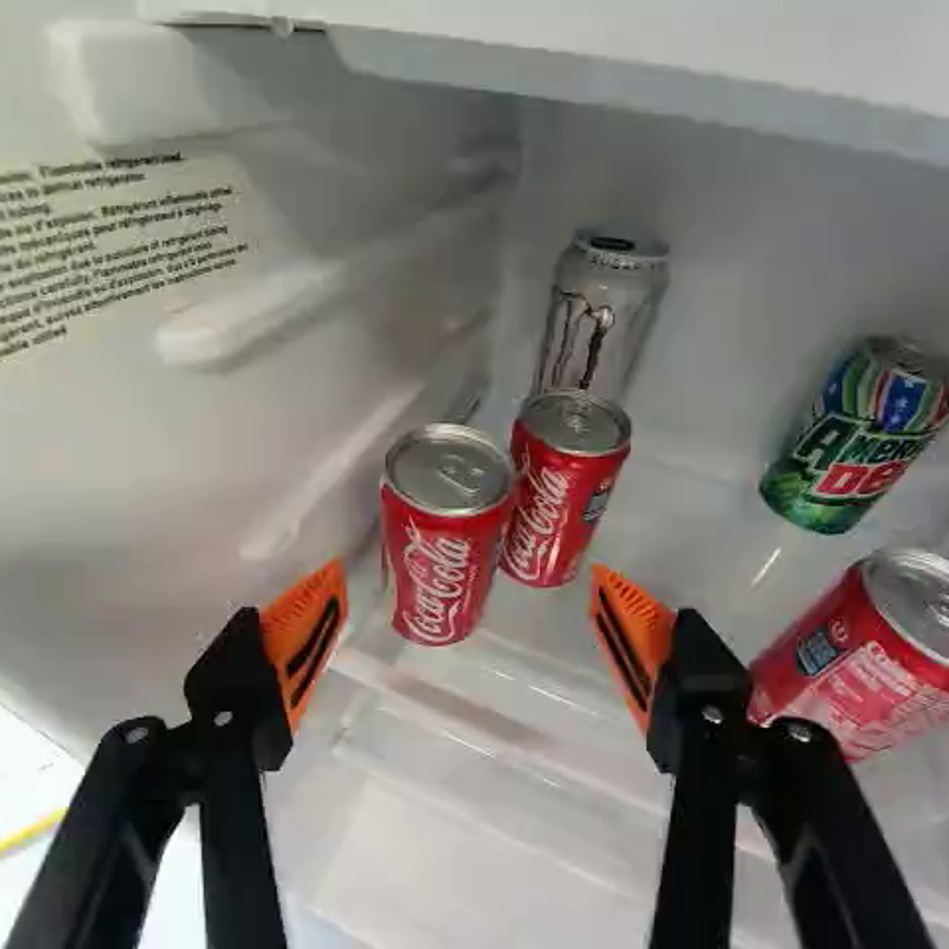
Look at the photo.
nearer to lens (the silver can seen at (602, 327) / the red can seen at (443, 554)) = red can
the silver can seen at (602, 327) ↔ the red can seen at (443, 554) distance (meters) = 0.168
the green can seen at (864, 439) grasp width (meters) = 0.068
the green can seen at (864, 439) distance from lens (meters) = 0.278
